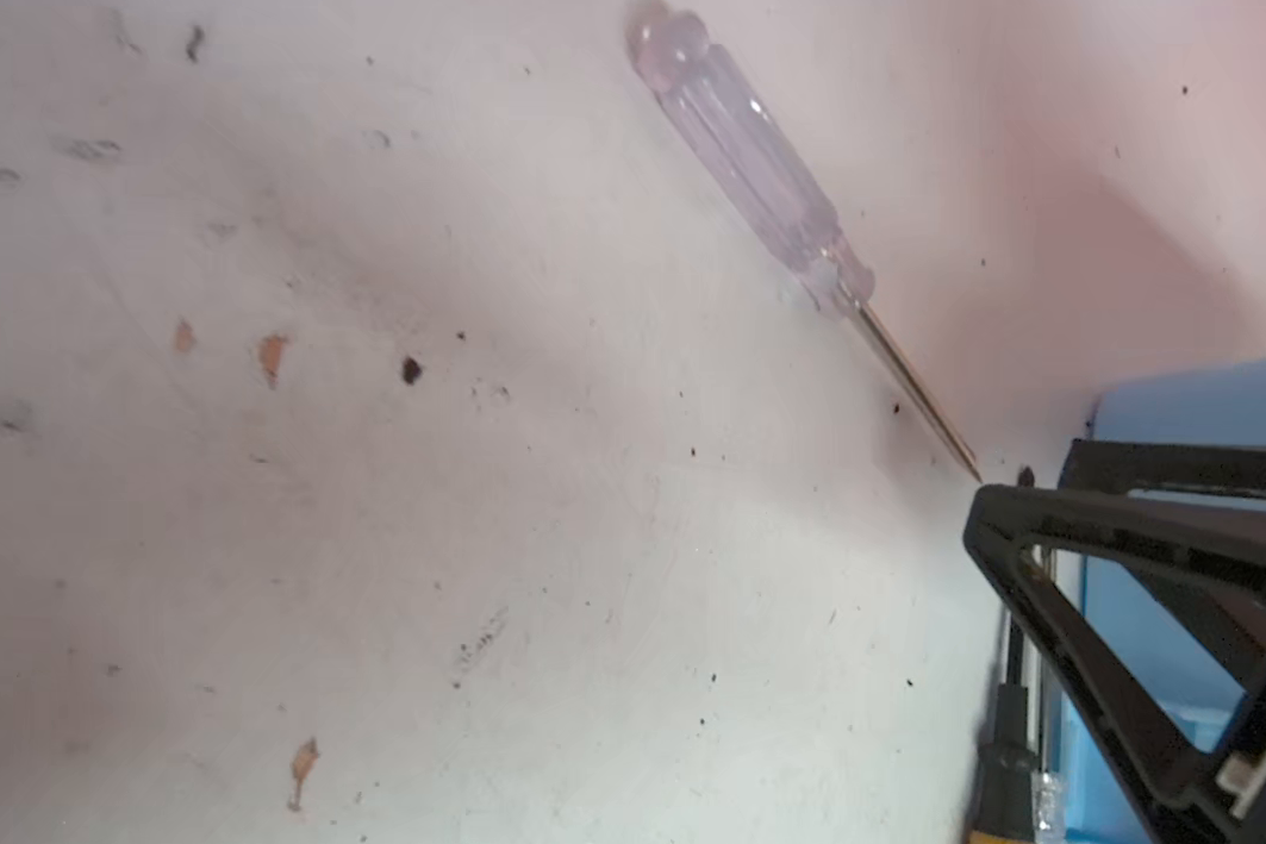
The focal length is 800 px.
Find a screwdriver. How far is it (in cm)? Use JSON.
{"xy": [688, 70], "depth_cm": 18.1}
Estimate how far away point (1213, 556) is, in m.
0.135
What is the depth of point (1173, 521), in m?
0.138
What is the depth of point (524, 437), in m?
0.157
